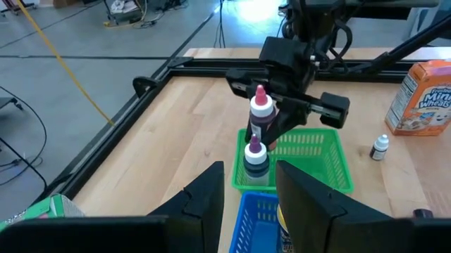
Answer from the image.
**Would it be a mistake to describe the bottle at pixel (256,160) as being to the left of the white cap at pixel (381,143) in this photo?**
No.

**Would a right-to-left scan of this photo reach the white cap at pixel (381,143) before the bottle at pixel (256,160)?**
Yes.

